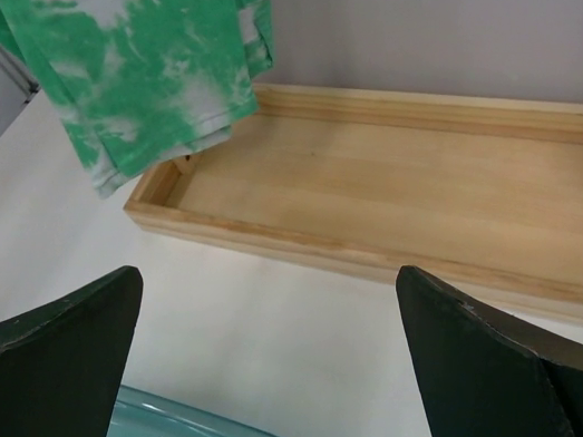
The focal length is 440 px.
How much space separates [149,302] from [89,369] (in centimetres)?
43.6

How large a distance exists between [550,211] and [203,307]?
15.62 inches

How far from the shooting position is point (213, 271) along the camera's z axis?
0.53 meters

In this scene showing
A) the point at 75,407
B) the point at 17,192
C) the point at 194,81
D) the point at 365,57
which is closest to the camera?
the point at 75,407

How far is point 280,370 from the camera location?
0.45 m

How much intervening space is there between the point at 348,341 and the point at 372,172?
8.43 inches

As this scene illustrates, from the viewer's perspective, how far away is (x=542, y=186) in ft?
1.61

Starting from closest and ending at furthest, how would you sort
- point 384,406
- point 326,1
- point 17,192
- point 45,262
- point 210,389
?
1. point 384,406
2. point 210,389
3. point 326,1
4. point 45,262
5. point 17,192

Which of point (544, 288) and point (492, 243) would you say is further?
point (492, 243)

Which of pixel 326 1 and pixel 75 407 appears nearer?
pixel 75 407

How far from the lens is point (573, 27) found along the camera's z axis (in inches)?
17.22

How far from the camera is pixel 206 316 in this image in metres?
0.50

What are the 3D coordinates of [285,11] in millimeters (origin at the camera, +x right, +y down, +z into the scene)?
(-7, -255, 535)

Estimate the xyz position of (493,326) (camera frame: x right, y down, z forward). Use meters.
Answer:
(0.043, 0.023, 0.095)

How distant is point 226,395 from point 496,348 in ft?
1.32

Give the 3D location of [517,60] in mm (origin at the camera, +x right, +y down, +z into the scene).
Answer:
(250, -175, 486)

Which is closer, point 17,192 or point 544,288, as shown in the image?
point 544,288

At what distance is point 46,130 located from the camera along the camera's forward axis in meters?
0.75

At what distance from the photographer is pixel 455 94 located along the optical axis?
21.68 inches

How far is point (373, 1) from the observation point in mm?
484

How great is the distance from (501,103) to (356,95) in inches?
6.75

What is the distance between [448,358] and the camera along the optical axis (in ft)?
0.36

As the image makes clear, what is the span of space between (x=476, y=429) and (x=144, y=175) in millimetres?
533
